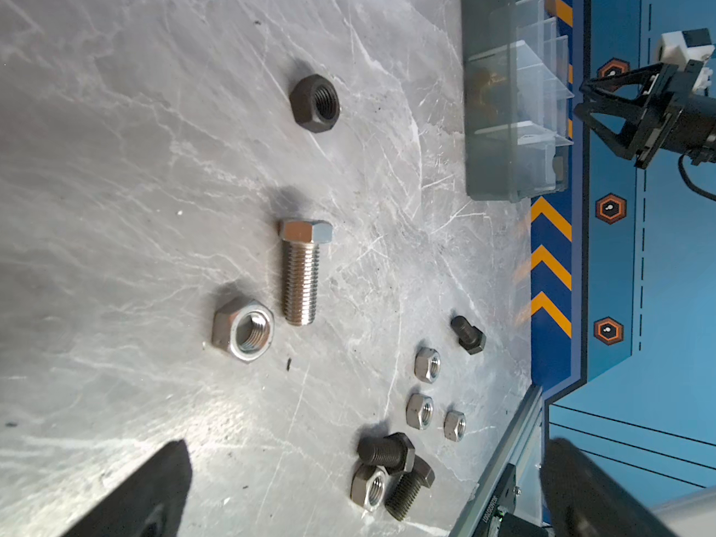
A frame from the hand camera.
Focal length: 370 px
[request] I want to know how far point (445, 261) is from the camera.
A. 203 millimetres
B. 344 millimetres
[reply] B
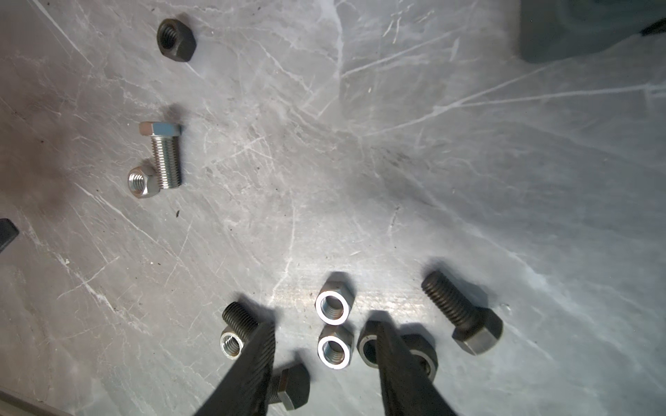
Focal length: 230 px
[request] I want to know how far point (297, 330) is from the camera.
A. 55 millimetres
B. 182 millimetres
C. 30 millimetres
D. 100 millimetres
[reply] B
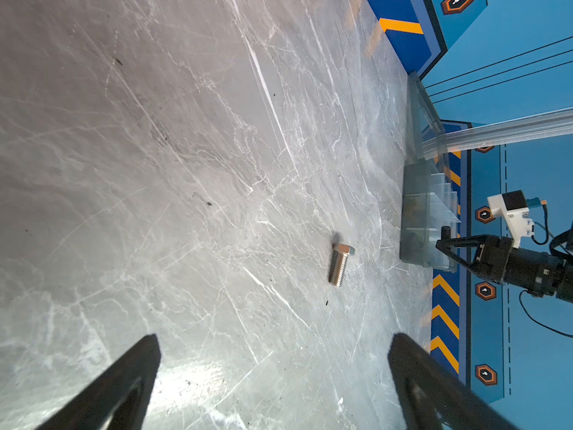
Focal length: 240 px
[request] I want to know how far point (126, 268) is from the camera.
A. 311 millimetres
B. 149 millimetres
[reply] B
